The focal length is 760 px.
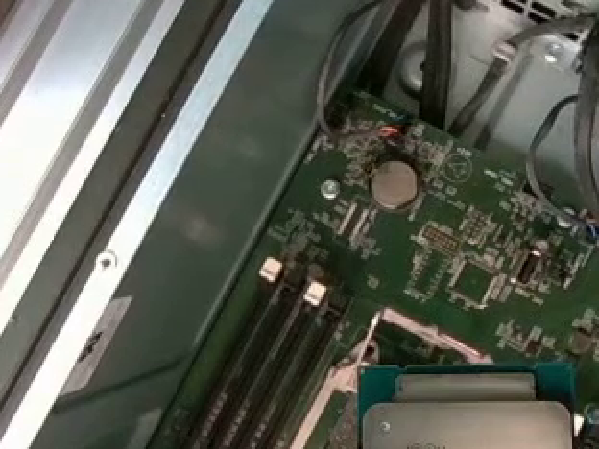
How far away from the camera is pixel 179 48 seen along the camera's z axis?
0.607ft

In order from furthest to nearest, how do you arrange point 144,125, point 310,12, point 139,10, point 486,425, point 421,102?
point 139,10
point 421,102
point 310,12
point 144,125
point 486,425

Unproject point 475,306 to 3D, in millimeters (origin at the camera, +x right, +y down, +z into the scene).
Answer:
(74, 34, 314)

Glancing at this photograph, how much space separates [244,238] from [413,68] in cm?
10.7

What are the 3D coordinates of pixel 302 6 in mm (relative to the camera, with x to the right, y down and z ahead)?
(1, -65, 228)

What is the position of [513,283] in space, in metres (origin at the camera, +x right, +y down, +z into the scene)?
(0.090, 0.025, 0.311)

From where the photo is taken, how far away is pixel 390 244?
0.322 meters

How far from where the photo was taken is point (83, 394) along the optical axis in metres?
0.239

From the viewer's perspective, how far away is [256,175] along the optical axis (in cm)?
28.6

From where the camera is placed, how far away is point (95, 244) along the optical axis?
0.616ft

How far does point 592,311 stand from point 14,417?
221mm

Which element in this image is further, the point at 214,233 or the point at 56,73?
the point at 56,73

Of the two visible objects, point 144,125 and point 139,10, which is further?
point 139,10

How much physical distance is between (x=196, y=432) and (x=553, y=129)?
0.201m

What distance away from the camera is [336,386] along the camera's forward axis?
0.322 m

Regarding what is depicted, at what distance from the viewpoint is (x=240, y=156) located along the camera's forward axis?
0.254 metres

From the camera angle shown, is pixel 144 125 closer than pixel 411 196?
Yes

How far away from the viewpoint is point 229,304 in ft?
1.085

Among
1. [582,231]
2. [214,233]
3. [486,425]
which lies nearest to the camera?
[486,425]

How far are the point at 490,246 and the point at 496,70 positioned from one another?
0.081 m

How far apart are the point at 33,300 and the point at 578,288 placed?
21.4cm

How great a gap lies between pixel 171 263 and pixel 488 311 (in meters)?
0.136

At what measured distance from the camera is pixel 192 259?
267 millimetres
